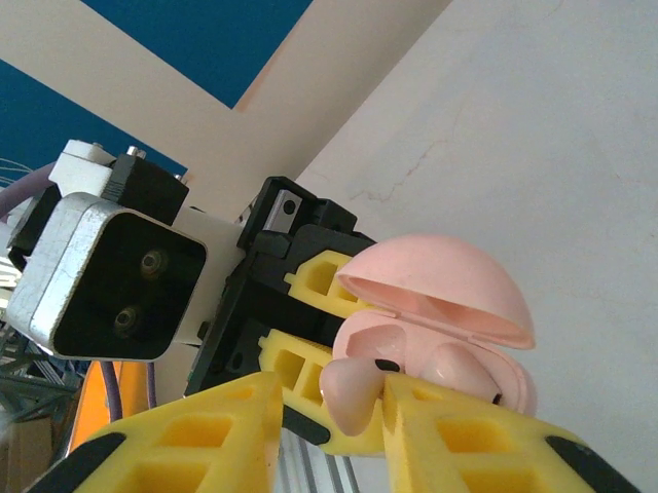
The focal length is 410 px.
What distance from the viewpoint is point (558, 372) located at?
254 millimetres

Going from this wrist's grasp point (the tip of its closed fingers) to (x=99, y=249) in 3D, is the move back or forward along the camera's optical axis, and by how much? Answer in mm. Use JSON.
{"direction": "forward", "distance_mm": 18}

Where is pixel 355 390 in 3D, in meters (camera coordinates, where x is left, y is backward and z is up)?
(-0.006, -0.085, -0.030)

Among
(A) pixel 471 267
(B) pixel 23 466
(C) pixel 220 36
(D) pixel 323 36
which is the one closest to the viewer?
(A) pixel 471 267

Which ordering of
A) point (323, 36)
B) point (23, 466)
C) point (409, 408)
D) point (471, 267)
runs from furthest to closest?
point (23, 466), point (323, 36), point (471, 267), point (409, 408)

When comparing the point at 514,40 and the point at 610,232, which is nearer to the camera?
the point at 610,232

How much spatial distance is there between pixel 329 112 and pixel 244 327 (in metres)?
0.564

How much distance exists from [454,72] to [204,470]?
1.641ft

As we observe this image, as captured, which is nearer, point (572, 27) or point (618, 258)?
point (618, 258)

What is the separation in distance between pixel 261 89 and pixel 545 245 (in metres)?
0.472

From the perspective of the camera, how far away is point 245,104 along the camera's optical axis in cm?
61.7

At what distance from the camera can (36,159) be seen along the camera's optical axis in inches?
22.92

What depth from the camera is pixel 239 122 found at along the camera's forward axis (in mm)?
631

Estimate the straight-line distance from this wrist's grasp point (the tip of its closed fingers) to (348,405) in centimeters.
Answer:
0.9

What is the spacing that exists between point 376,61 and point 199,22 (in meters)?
0.265

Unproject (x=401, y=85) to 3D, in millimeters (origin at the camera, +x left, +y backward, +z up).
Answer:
(-99, -537, 215)

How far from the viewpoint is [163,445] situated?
2.52 inches

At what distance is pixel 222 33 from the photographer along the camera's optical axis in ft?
1.803

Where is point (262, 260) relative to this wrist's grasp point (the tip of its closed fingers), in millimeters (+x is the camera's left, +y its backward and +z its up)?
(27, -69, 28)

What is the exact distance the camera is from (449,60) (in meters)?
0.483

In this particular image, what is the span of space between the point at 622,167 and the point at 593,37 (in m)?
0.143

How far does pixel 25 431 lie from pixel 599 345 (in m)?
2.797

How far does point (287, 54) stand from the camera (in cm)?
59.0

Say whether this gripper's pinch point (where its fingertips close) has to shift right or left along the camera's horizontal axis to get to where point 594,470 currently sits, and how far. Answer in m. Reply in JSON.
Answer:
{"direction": "right", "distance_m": 0.035}

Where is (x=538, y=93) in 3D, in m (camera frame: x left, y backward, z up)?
(-0.192, -0.363, 0.139)

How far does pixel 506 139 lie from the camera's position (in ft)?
1.204
